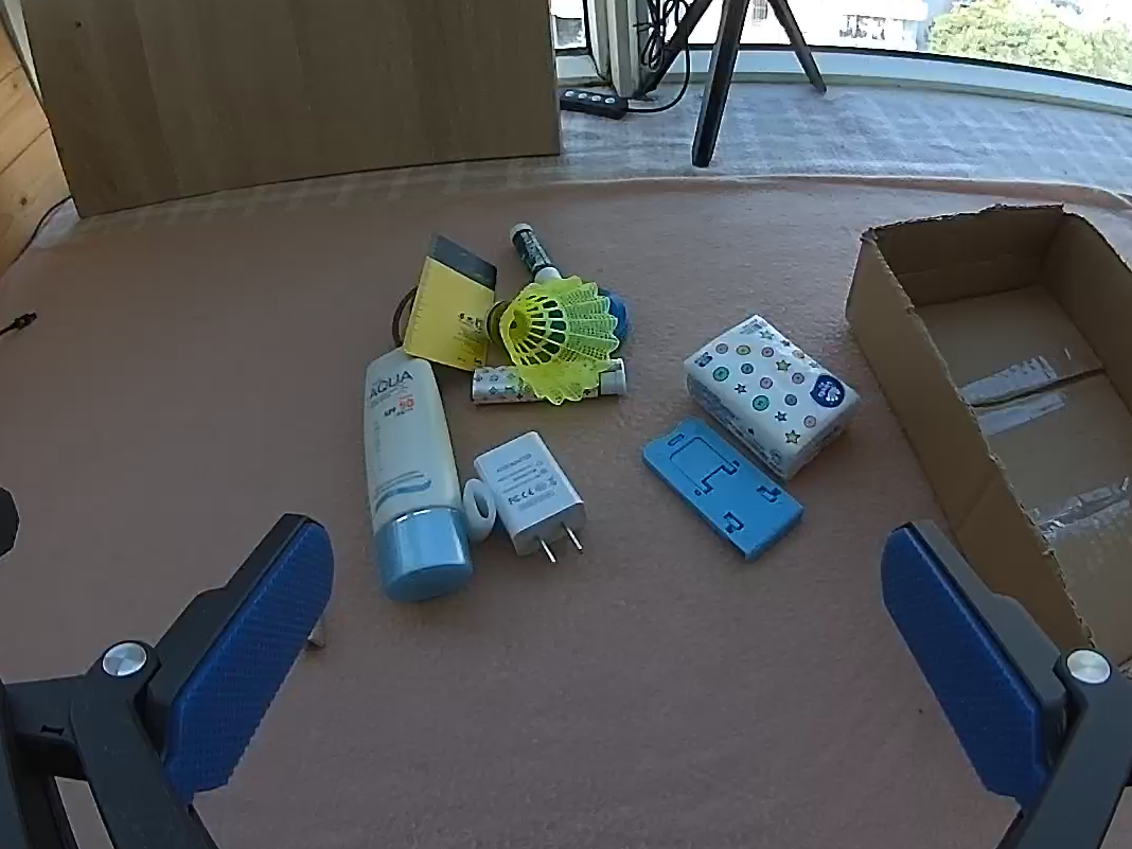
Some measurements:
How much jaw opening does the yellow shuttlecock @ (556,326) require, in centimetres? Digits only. 5.8
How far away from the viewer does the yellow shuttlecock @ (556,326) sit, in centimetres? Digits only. 33.8
